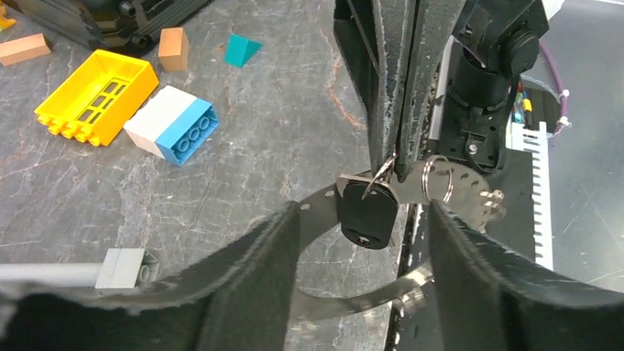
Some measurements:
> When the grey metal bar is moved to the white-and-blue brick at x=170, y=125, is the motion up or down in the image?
up
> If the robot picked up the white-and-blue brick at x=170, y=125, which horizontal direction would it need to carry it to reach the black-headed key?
right
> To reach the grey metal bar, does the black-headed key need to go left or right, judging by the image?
left
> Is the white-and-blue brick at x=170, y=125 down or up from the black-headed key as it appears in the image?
up
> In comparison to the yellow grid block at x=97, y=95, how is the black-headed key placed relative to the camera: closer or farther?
closer
